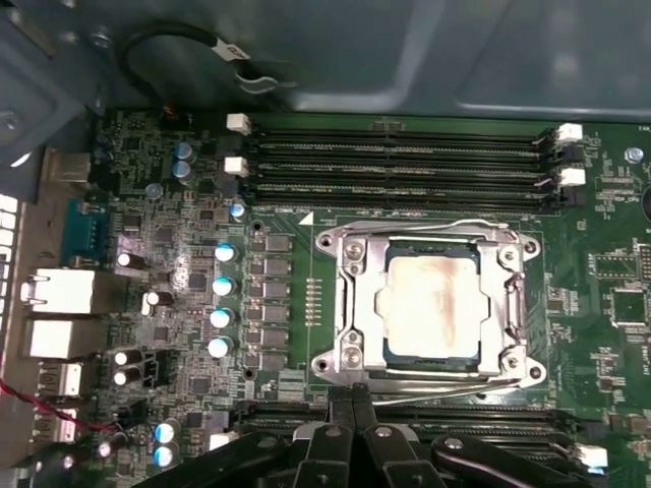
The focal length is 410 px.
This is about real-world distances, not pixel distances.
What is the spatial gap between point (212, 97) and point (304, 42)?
0.057 meters

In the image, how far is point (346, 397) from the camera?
0.146m

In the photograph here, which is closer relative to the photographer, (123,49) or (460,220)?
(123,49)

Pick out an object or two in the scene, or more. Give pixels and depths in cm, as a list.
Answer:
- cpu cover (351,306): 17.7 cm

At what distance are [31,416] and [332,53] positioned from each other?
0.609ft

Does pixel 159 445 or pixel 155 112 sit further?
pixel 155 112

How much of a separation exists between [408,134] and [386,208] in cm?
3.7

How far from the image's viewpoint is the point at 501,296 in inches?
6.92

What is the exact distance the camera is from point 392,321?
174 mm

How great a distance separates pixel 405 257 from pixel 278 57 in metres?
0.098

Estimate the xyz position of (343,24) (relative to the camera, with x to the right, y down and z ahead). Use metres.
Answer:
(0.007, -0.078, 0.141)

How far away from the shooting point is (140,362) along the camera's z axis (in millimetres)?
170

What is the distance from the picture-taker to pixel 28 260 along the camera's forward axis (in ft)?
0.507

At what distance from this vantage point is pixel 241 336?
0.179 metres

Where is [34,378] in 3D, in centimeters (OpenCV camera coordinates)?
(-11.5, 5.2, 15.9)

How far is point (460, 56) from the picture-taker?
0.151m

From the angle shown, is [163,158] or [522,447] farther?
[163,158]

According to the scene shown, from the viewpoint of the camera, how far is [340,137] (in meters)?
0.189
